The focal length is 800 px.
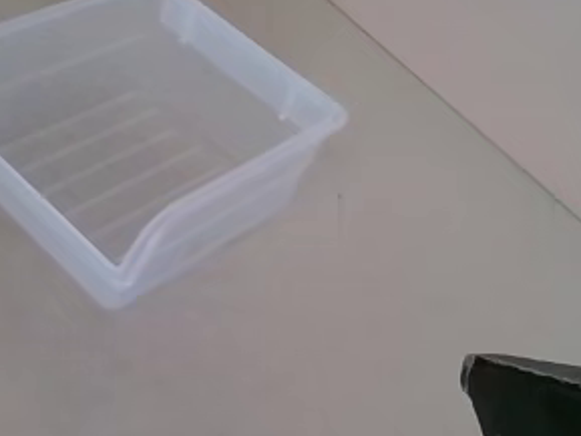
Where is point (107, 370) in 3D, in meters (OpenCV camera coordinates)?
(-0.059, 0.049, 0.248)

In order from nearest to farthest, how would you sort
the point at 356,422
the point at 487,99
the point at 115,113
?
the point at 356,422 < the point at 115,113 < the point at 487,99

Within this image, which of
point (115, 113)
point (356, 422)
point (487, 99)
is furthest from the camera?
point (487, 99)

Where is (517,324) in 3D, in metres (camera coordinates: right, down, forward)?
(0.087, 0.042, 0.321)

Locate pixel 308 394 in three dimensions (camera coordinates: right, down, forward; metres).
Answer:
(0.006, 0.059, 0.266)

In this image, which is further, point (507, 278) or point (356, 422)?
point (507, 278)

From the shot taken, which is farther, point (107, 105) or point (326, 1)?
point (326, 1)

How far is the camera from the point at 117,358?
0.252m

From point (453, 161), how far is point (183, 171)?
135 mm

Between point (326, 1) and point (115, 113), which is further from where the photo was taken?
point (326, 1)

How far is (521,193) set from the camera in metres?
0.384

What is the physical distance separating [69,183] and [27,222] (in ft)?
0.085

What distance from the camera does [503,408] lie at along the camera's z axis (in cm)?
10.0

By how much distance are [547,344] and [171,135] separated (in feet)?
0.553

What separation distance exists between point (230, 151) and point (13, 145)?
0.292ft

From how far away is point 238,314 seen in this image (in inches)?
11.04

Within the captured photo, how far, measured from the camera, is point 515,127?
0.422m

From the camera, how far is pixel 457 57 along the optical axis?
45.5cm

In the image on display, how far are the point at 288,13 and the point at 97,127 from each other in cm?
15.9

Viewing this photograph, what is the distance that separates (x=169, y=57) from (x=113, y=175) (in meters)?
0.070

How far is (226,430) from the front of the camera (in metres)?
0.247

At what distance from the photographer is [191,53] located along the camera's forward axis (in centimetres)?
33.6

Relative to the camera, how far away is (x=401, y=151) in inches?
14.96
